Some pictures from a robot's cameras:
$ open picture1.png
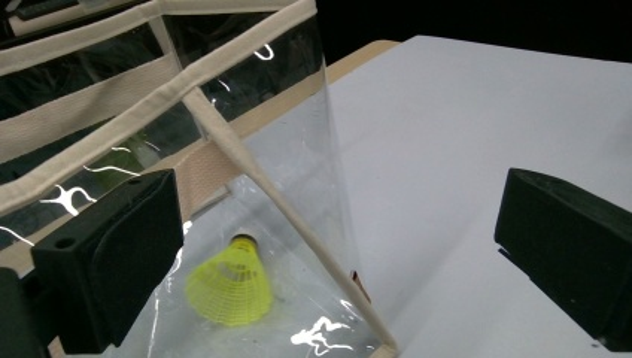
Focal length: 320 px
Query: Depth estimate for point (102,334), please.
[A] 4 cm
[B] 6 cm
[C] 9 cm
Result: B
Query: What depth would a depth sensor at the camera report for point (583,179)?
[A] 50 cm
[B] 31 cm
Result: B
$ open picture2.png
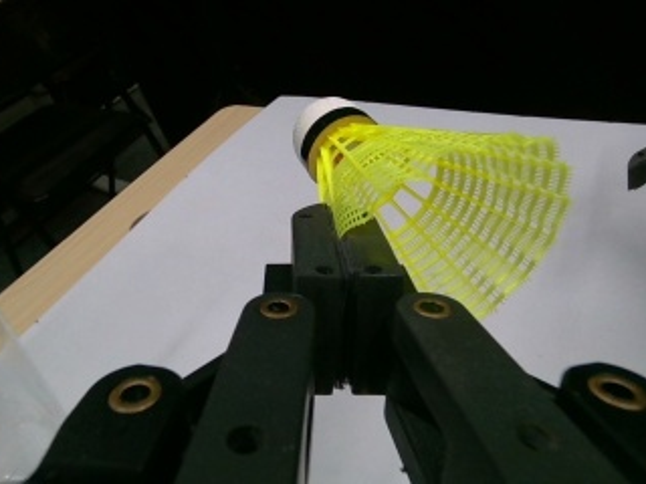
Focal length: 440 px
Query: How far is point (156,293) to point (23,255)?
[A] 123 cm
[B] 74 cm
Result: A
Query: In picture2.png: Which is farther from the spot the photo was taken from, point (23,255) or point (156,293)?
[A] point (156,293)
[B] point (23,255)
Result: B
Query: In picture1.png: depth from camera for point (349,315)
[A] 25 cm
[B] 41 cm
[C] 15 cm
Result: A
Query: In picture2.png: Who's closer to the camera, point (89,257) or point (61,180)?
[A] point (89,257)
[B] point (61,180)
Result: A
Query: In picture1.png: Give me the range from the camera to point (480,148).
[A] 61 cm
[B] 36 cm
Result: B
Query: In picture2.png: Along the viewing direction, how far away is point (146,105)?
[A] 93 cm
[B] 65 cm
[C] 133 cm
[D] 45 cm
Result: C
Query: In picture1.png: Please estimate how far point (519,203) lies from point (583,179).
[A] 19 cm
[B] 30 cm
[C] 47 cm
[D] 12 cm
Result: B
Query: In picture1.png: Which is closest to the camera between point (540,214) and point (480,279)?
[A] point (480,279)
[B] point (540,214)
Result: B
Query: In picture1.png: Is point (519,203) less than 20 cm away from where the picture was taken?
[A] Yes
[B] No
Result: A
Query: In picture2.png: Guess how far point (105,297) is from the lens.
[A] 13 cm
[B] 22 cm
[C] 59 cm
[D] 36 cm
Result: D
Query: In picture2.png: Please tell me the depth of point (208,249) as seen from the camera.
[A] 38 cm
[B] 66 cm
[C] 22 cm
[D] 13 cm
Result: A
